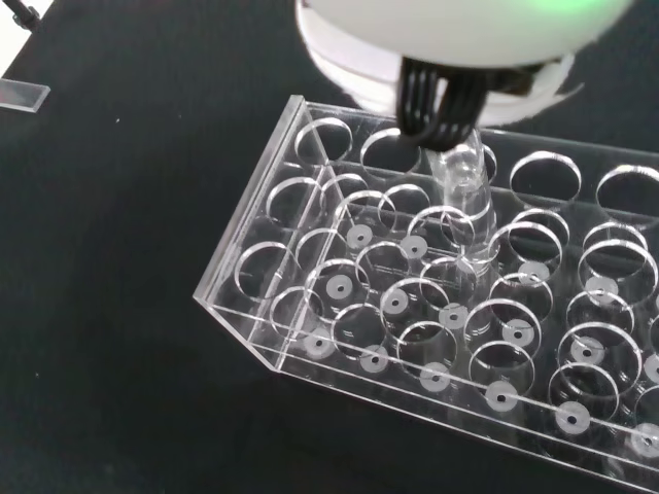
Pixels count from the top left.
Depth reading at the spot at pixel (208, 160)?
311mm.
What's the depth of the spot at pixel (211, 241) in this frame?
Approximately 288mm.
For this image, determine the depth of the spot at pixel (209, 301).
It's roughly 188mm from the lens.
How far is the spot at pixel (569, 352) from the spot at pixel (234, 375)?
Roughly 127mm in a straight line.
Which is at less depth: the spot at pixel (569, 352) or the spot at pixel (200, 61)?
Looks like the spot at pixel (569, 352).
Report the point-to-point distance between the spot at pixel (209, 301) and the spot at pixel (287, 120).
Somewhere around 66mm.
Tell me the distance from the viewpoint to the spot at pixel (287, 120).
That's 210mm.
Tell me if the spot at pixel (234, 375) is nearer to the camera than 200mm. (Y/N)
N
